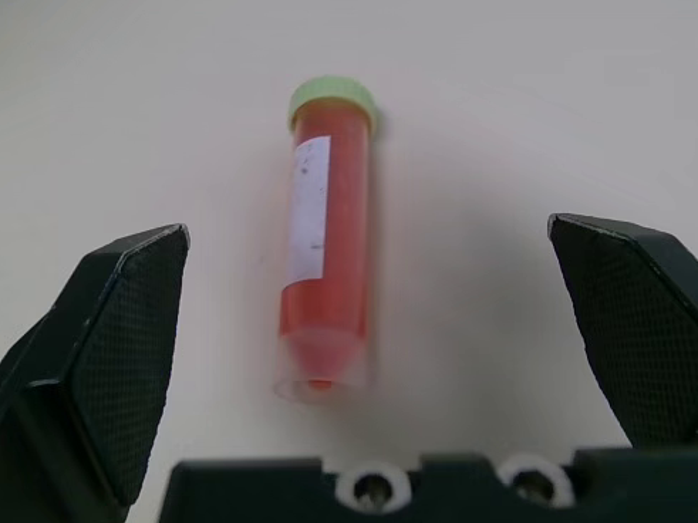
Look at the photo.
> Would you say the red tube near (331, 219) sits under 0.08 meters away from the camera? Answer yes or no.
No
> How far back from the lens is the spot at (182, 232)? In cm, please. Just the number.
10.2
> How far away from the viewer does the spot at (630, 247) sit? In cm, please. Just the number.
7.9
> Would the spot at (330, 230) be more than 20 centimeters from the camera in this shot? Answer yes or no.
No
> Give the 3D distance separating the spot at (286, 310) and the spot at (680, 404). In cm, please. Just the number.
10.7
